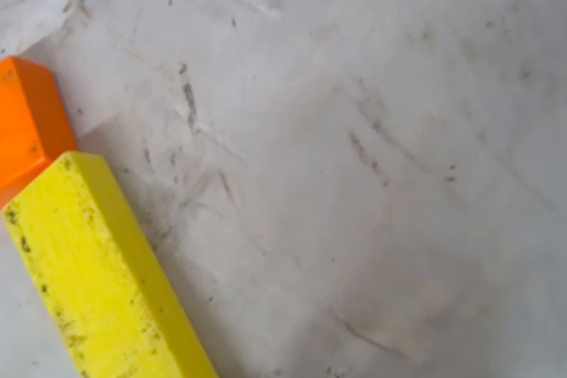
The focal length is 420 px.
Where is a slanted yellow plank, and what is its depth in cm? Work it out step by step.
Position in the image: (120, 328)
Edge pixels: (74, 361), (181, 306)
Apparent size = sqrt((181 - 74)^2 + (361 - 306)^2) = 120 px
True size: about 3.1 cm
Depth = focal length * true size / apparent size = 420 * 3.1 / 120 = 10.8 cm
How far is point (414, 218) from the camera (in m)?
0.10
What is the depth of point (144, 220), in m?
0.12
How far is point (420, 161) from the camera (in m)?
0.10
